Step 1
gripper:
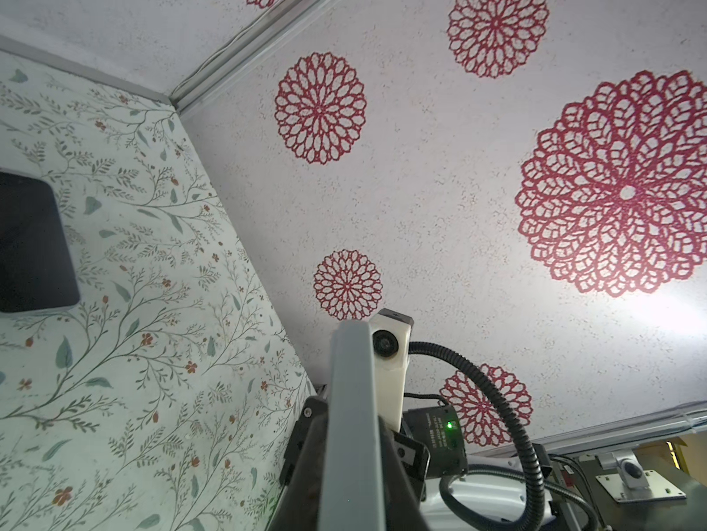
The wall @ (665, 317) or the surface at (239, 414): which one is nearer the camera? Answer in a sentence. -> The surface at (239, 414) is closer.
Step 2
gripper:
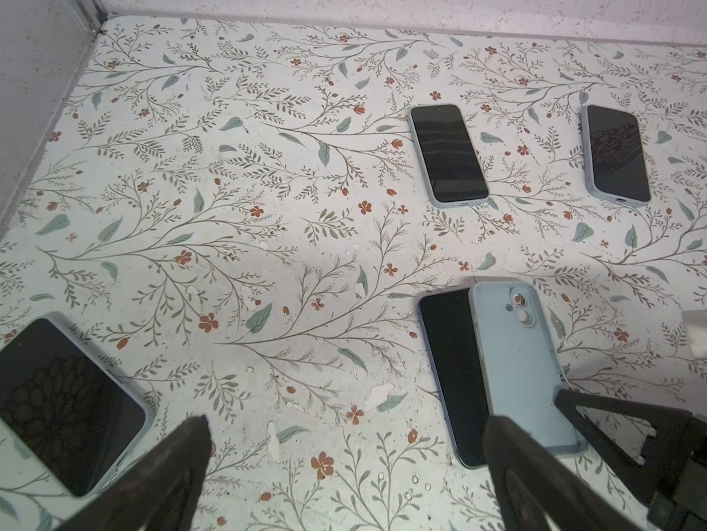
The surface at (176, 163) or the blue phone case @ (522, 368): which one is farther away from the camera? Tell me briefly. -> Farther: the surface at (176, 163)
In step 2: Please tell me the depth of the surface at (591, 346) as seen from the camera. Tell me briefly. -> About 312 millimetres.
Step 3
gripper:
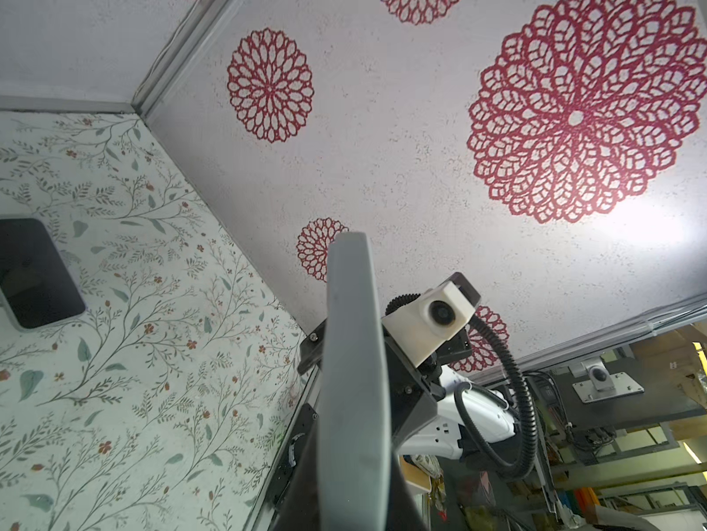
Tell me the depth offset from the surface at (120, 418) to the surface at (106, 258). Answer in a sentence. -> The gap is 78 millimetres.
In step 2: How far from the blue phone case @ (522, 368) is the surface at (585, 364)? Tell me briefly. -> About 73 millimetres.
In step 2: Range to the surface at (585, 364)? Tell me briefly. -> Roughly 305 millimetres.
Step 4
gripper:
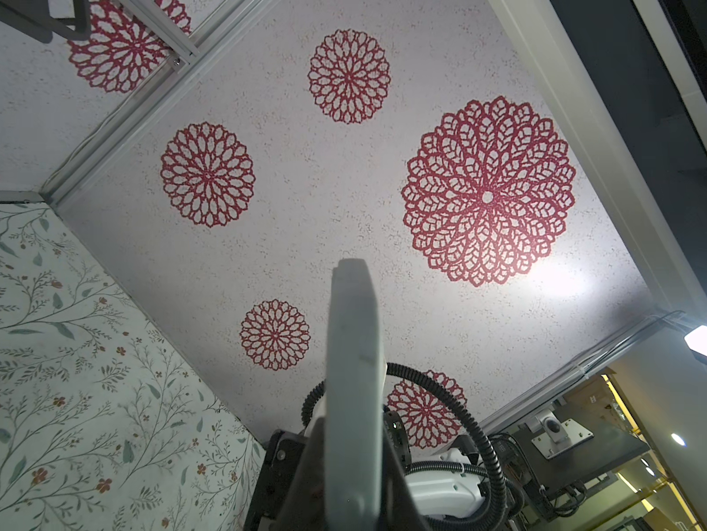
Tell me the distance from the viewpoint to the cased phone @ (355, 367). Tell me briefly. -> 63 millimetres.
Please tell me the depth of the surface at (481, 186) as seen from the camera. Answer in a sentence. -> I'd estimate 670 millimetres.
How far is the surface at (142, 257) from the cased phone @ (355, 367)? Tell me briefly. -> 794 millimetres or so.
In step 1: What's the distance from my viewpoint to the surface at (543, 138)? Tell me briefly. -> Estimated at 578 millimetres.
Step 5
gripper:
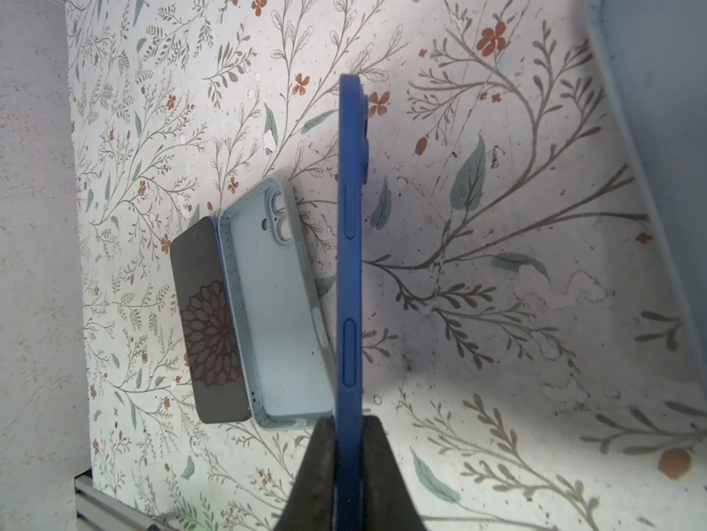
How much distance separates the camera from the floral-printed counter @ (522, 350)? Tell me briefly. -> 126 millimetres, roughly.
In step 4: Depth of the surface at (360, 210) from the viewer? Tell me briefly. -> Somewhere near 674 millimetres.
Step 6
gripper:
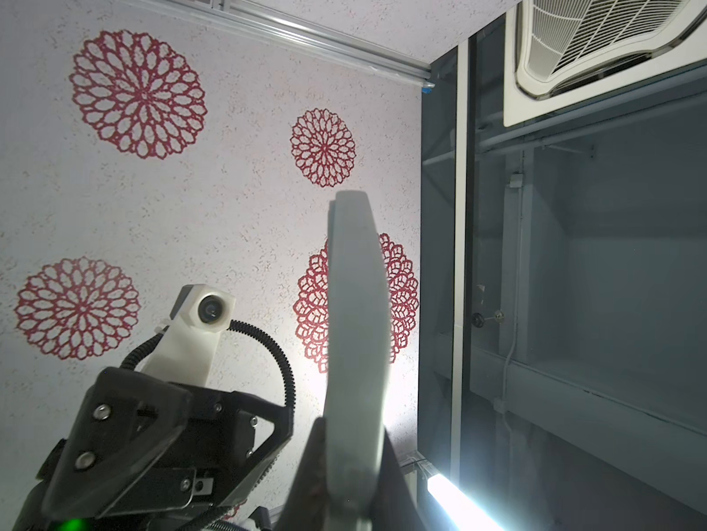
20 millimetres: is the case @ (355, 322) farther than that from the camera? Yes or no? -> Yes.
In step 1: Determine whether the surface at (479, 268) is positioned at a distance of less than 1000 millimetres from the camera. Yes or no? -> Yes.
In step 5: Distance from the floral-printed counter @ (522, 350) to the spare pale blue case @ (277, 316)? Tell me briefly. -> Best guess: 144 millimetres.
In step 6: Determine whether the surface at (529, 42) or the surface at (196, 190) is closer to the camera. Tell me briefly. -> the surface at (196, 190)
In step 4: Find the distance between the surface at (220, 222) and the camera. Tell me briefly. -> Around 674 millimetres.
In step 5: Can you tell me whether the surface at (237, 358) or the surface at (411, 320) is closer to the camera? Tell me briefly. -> The surface at (411, 320), by the look of it.
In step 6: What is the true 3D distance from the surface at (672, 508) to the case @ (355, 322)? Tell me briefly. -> Straight line: 2554 millimetres.
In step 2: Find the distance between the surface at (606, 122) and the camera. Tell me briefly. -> Estimated at 421 millimetres.
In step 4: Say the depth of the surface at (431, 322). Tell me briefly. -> 728 millimetres.
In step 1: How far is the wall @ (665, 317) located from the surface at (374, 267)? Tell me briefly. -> ~592 millimetres
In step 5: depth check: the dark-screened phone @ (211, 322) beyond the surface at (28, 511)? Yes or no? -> No.
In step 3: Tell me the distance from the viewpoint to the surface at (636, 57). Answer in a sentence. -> Its depth is about 522 millimetres.
